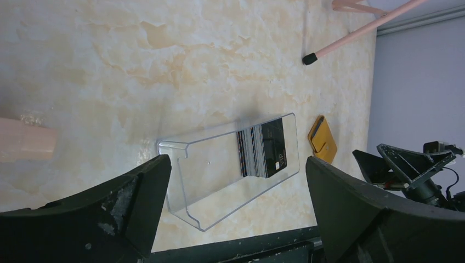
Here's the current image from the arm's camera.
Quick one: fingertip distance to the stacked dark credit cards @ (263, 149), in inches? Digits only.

7.6

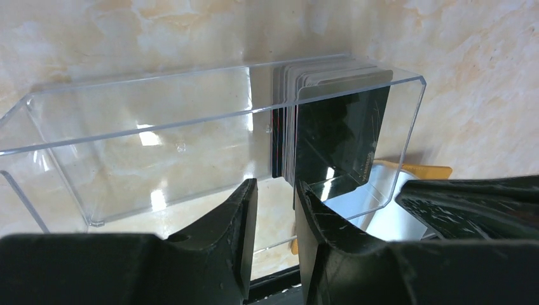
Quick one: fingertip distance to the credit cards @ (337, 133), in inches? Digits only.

2.1

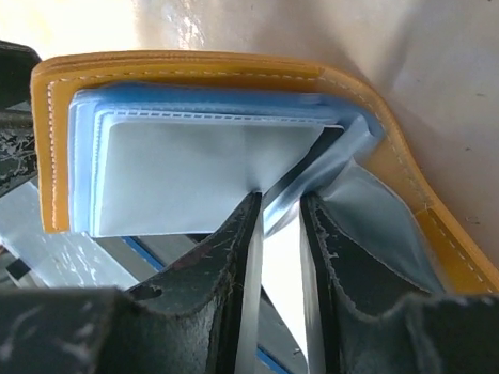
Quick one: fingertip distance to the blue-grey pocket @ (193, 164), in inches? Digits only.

1.6

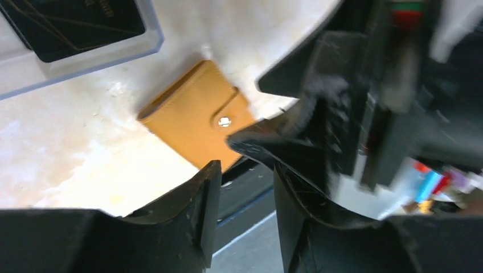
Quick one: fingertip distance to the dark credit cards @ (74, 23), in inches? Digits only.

4.7

